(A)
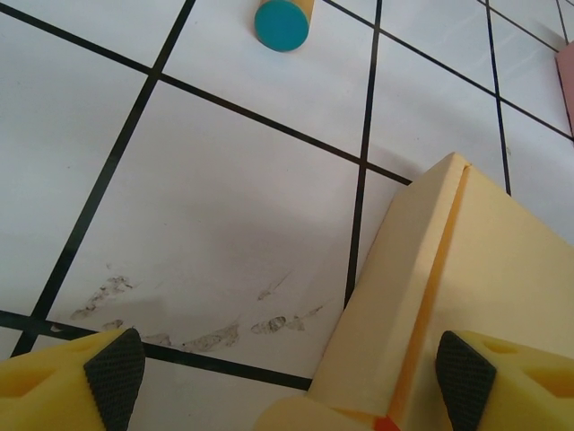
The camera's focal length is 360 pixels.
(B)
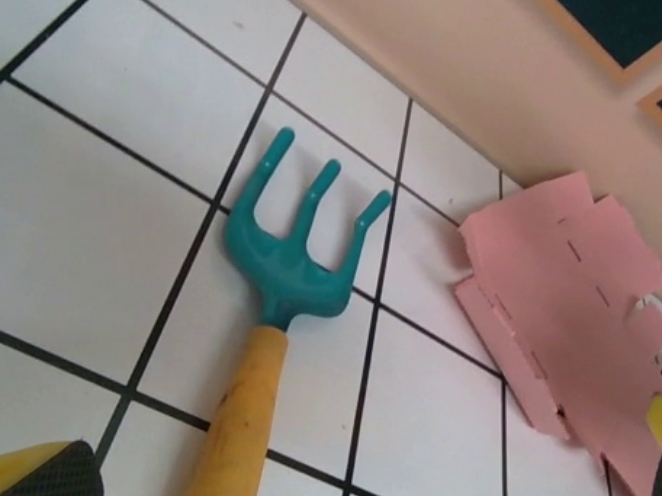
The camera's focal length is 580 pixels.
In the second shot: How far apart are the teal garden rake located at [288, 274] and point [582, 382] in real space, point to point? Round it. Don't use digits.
Ten inches.
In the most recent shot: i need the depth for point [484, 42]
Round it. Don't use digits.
Seventeen inches.
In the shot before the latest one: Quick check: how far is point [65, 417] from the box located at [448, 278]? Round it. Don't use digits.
Four inches.
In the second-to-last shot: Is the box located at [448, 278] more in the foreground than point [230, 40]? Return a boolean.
True
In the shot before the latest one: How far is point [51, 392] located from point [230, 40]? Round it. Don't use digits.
Six inches.
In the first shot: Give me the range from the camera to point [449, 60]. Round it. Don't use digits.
Nine inches.
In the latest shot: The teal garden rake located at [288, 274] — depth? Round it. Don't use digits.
Eleven inches.
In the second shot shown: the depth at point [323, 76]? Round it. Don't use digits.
Fifteen inches.
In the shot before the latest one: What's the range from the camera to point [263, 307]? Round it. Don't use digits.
Five inches.
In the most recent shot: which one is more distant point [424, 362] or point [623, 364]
Point [623, 364].
